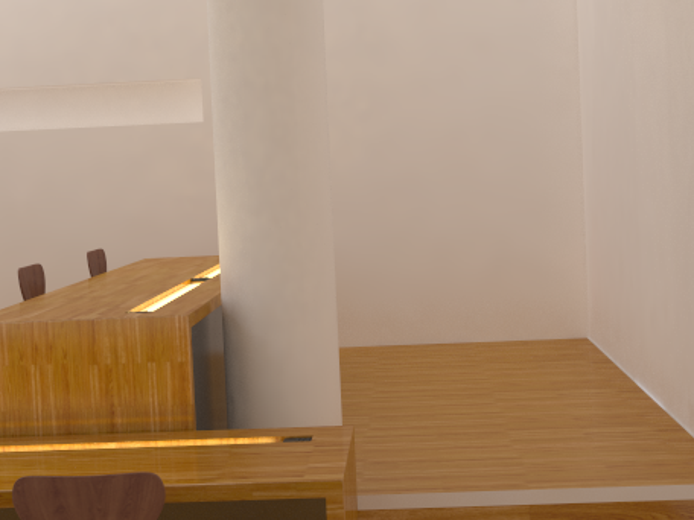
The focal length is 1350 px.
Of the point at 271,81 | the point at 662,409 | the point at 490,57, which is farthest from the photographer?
the point at 490,57

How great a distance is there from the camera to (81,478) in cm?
340

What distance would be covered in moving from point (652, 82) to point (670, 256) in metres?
0.76

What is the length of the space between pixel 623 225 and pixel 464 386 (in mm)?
1101

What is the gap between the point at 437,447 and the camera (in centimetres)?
509

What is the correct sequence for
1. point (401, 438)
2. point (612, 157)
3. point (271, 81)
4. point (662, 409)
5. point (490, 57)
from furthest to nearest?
point (490, 57) → point (612, 157) → point (662, 409) → point (401, 438) → point (271, 81)

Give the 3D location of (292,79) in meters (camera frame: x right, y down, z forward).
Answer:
(-0.19, -0.64, 4.79)

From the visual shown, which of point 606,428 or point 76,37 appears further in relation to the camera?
point 76,37

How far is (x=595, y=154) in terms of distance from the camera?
7380 millimetres

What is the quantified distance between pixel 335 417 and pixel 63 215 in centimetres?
364

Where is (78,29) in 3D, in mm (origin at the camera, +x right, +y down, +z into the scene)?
(-1604, -1377, 8015)

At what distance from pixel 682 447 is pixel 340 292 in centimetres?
342

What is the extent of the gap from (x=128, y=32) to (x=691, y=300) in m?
4.21

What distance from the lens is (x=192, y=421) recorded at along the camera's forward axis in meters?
4.43

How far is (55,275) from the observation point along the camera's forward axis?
8117mm

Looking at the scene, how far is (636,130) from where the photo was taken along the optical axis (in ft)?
19.8

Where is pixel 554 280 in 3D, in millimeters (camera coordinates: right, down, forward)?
(1227, 120, 7991)

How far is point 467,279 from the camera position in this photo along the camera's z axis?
8014 millimetres

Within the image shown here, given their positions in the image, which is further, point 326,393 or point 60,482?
point 326,393

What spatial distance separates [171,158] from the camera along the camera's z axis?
317 inches

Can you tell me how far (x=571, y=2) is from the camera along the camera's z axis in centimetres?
787

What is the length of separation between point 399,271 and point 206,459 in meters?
4.18

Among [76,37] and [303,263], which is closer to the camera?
[303,263]
